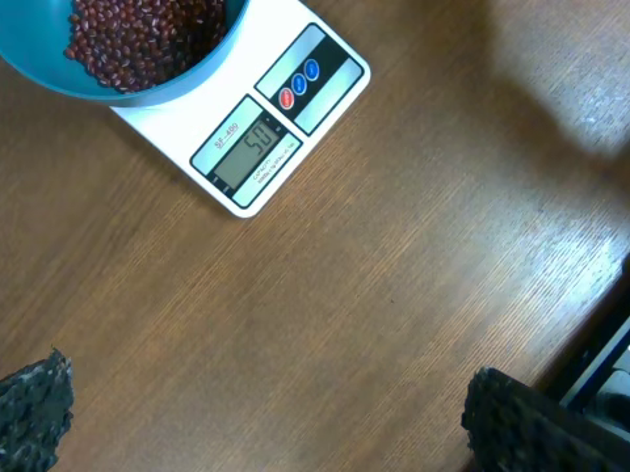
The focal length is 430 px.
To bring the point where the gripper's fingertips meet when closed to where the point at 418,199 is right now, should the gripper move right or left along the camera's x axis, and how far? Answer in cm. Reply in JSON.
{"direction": "right", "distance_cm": 8.9}

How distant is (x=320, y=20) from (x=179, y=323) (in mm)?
254

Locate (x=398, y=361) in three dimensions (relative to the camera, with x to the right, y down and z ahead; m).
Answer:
(0.063, 0.097, 0.335)

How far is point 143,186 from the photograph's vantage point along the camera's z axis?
32.3 cm

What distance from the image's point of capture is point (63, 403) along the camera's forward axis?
0.289 feet

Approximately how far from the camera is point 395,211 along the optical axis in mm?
341

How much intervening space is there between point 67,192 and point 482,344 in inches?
13.57

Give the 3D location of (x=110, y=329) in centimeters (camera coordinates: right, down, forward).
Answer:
(-15.7, 7.2, 31.5)

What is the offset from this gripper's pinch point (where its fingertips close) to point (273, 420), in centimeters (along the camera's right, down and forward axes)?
(-2.2, 10.7, 22.9)

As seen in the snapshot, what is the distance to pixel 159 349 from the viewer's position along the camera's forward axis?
1.043 feet

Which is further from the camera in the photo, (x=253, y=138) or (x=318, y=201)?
(x=318, y=201)

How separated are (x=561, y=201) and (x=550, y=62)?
0.370ft

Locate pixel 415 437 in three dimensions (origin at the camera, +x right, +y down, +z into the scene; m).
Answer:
(0.076, 0.155, 0.333)

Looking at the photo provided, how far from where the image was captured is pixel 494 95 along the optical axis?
13.91 inches

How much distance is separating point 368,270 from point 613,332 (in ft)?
0.61

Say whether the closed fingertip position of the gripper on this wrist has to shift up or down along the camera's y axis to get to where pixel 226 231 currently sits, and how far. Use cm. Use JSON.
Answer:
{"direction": "up", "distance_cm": 3.8}

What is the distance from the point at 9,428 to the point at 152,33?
0.928 ft

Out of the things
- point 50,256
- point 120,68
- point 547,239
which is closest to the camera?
point 120,68

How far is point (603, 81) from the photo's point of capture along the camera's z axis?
1.188 ft

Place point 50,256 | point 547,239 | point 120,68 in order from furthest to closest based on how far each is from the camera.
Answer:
1. point 547,239
2. point 50,256
3. point 120,68

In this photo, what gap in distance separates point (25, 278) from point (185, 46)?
21.4 cm

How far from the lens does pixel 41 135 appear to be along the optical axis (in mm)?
318

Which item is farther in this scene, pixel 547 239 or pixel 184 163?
pixel 547 239

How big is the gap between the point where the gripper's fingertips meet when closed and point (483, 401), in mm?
47

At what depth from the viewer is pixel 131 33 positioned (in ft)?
0.93

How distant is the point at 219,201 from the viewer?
12.25 inches

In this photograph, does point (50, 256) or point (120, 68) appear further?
point (50, 256)
